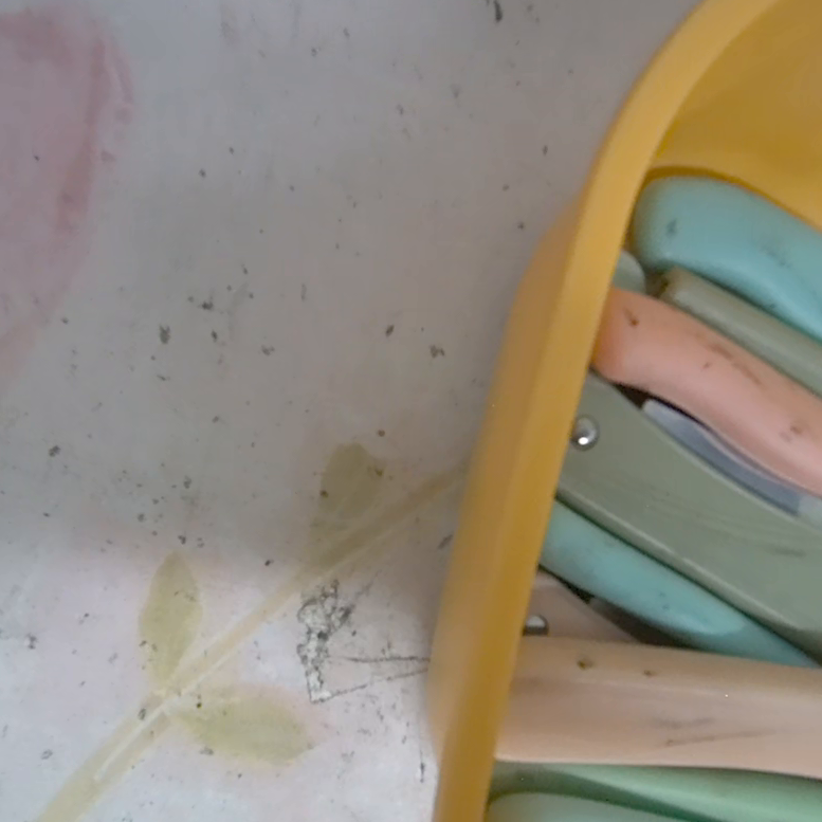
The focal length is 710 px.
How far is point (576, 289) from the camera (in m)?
0.085
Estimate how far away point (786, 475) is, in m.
0.132
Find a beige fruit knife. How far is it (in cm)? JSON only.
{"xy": [605, 699], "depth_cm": 12.3}
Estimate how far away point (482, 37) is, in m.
0.143
